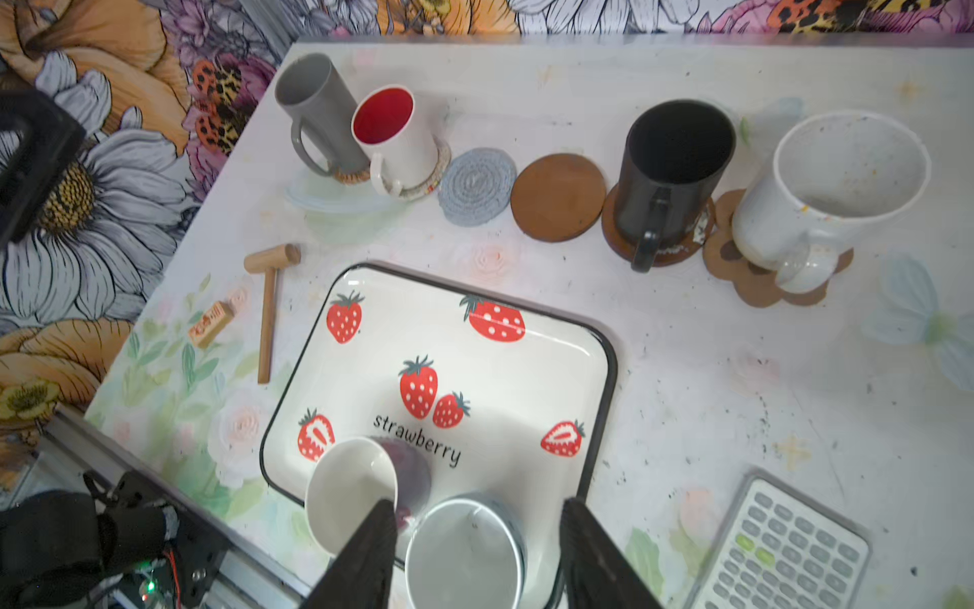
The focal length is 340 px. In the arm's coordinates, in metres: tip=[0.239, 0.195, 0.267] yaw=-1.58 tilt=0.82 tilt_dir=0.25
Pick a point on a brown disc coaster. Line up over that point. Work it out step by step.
Brown disc coaster: at (559, 187)
Going straight down, the gripper lands at: (544, 464)
Error right in the picture: about 0.038 m
Error up in the picture: about 0.287 m
Picture right, in the arm's axes = (cos(yaw), sin(yaw)) = (cos(-1.58), sin(-1.58)) = (-0.009, -1.000)
Picture up, in the arm's axes = (-sin(yaw), cos(yaw)) = (1.000, -0.009)
Move = error right * picture right + error up * picture up = 0.038 * (-0.009, -1.000) + 0.287 * (1.000, -0.009) = (0.287, -0.041) m
Goal = tip + move = (0.239, 0.195) + (0.287, -0.041) = (0.526, 0.154) m
Length of the move = sqrt(0.287^2 + (-0.041)^2) = 0.290 m
Lined up before the move (within 0.02 m)? 0.290 >= 0.02, so no
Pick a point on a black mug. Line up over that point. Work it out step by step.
Black mug: at (681, 138)
Going straight down, the gripper lands at: (544, 464)
Error right in the picture: about 0.148 m
Error up in the picture: about 0.263 m
Picture right, in the arm's axes = (cos(yaw), sin(yaw)) = (cos(-1.58), sin(-1.58)) = (-0.009, -1.000)
Picture up, in the arm's axes = (-sin(yaw), cos(yaw)) = (1.000, -0.009)
Move = error right * picture right + error up * picture up = 0.148 * (-0.009, -1.000) + 0.263 * (1.000, -0.009) = (0.262, -0.150) m
Goal = tip + move = (0.239, 0.195) + (0.262, -0.150) = (0.501, 0.045) m
Length of the move = sqrt(0.262^2 + (-0.150)^2) = 0.302 m
Lined up before the move (within 0.02 m)? 0.302 >= 0.02, so no
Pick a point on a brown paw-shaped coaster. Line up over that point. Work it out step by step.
Brown paw-shaped coaster: at (725, 261)
Going straight down, the gripper lands at: (544, 464)
Error right in the picture: about 0.189 m
Error up in the picture: about 0.176 m
Picture right, in the arm's axes = (cos(yaw), sin(yaw)) = (cos(-1.58), sin(-1.58)) = (-0.009, -1.000)
Picture up, in the arm's axes = (-sin(yaw), cos(yaw)) = (1.000, -0.009)
Move = error right * picture right + error up * picture up = 0.189 * (-0.009, -1.000) + 0.176 * (1.000, -0.009) = (0.174, -0.191) m
Goal = tip + move = (0.239, 0.195) + (0.174, -0.191) = (0.413, 0.004) m
Length of the move = sqrt(0.174^2 + (-0.191)^2) = 0.258 m
Lined up before the move (within 0.02 m)? 0.258 >= 0.02, so no
